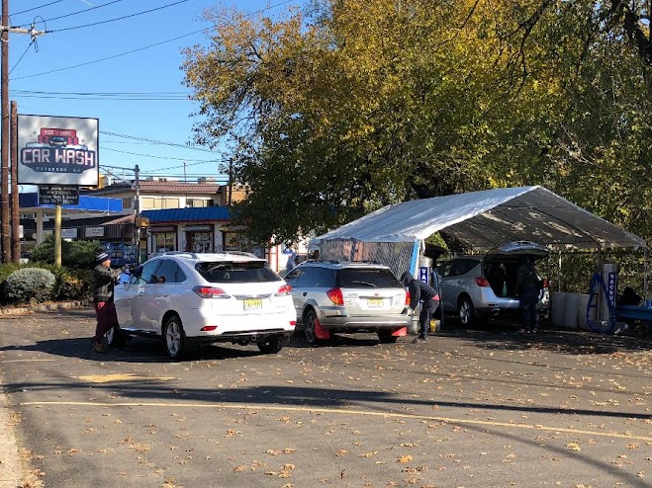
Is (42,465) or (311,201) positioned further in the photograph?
(311,201)

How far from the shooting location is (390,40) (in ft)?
86.6

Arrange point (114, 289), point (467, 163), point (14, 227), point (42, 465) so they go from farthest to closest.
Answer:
point (14, 227), point (467, 163), point (114, 289), point (42, 465)

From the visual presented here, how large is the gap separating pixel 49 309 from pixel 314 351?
1487 cm

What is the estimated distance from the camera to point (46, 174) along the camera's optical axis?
118 ft

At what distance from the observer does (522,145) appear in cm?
2019

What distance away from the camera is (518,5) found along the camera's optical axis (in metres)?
20.4

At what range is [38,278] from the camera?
2856cm

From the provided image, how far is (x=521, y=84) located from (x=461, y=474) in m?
16.9

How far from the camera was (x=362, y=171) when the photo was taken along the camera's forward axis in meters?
27.6

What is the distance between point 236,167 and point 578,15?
48.7ft

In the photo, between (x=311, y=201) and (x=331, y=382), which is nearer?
(x=331, y=382)

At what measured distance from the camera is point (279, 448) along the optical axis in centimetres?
795

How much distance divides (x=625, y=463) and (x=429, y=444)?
67.4 inches

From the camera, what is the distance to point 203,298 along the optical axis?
14107mm

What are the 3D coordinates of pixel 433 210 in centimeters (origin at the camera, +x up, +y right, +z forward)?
(79, 256, 2126)

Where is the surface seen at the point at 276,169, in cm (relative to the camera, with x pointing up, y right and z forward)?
(243, -161, 2932)

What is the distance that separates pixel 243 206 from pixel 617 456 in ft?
82.3

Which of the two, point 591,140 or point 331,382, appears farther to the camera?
point 591,140

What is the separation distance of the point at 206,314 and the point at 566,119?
949 centimetres

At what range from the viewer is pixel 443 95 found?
25.7m

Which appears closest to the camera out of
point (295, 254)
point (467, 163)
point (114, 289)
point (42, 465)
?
point (42, 465)

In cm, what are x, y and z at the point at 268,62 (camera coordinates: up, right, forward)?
(608, -192, 3030)
